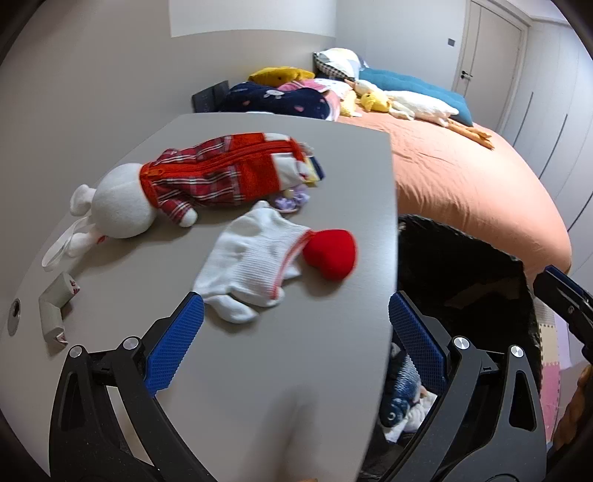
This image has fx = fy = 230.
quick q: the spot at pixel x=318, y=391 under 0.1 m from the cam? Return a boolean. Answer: False
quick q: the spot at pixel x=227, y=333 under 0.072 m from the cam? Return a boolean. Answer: False
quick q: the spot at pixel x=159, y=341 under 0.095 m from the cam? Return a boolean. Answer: True
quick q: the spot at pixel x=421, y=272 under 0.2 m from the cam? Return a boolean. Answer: False
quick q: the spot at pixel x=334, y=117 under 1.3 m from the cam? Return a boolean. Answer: True
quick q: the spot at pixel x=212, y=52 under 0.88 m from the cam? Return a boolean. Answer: True
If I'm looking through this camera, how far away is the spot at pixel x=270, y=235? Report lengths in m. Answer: 0.192 m, roughly.
